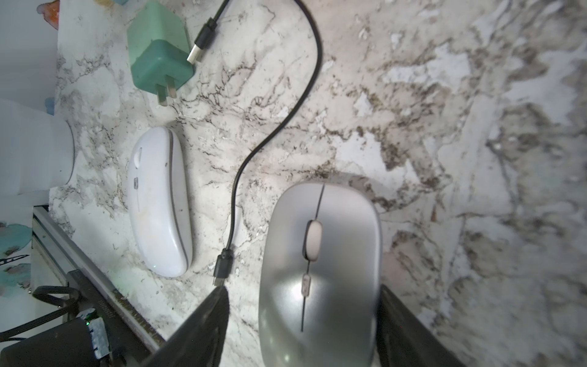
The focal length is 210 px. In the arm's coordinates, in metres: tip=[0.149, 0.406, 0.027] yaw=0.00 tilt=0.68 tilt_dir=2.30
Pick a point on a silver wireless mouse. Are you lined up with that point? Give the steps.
Silver wireless mouse: pixel (319, 254)
Where the gripper would land, going straight down: (296, 299)
Gap right in the image ≈ 0.012 m
Gap up in the image ≈ 0.021 m
Image right, in the arm's axes = (cos(yaw), sin(yaw)) = (cos(0.00), sin(0.00)) = (1.000, 0.000)
Image up, in the arm's axes = (-sin(yaw), cos(yaw)) = (0.000, 1.000)
Move = gap right × image right + gap up × image up = 0.012 × (1.000, 0.000) + 0.021 × (0.000, 1.000) = (0.012, 0.021) m
Target = tip + move = (0.149, 0.406) + (0.012, 0.021) = (0.161, 0.427) m
Length of the move = √(0.012² + 0.021²) = 0.024 m
Lined up (within 0.02 m)? 0.024 ≥ 0.02, so no
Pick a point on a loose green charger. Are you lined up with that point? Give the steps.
Loose green charger: pixel (158, 60)
Where the gripper would land, going straight down: (296, 299)
Gap right in the image ≈ -0.103 m
Gap up in the image ≈ 0.128 m
Image right, in the arm's axes = (cos(yaw), sin(yaw)) = (cos(0.00), sin(0.00)) = (1.000, 0.000)
Image up, in the arm's axes = (-sin(yaw), cos(yaw)) = (0.000, 1.000)
Move = gap right × image right + gap up × image up = -0.103 × (1.000, 0.000) + 0.128 × (0.000, 1.000) = (-0.103, 0.128) m
Target = tip + move = (0.149, 0.406) + (-0.103, 0.128) = (0.046, 0.534) m
Length of the move = √((-0.103)² + 0.128²) = 0.164 m
Lined up (within 0.02 m)? 0.164 ≥ 0.02, so no
